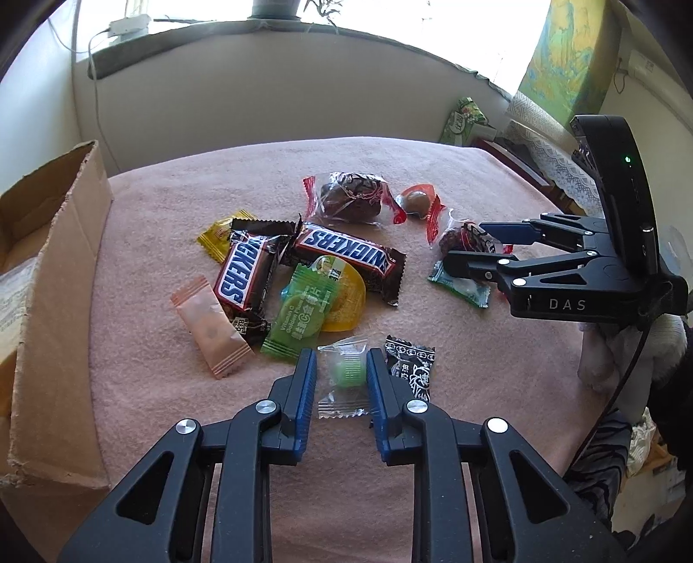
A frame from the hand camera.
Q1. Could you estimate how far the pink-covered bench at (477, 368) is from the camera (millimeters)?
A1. Approximately 138 mm

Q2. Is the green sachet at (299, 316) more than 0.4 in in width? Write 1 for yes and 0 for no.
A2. 1

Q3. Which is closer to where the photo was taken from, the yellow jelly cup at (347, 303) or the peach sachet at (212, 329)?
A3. The peach sachet

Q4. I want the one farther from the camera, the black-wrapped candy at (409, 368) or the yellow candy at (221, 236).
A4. The yellow candy

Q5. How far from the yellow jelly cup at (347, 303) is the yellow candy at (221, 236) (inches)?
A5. Approximately 3.6 in

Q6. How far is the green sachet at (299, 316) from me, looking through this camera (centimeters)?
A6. Approximately 12.7 cm

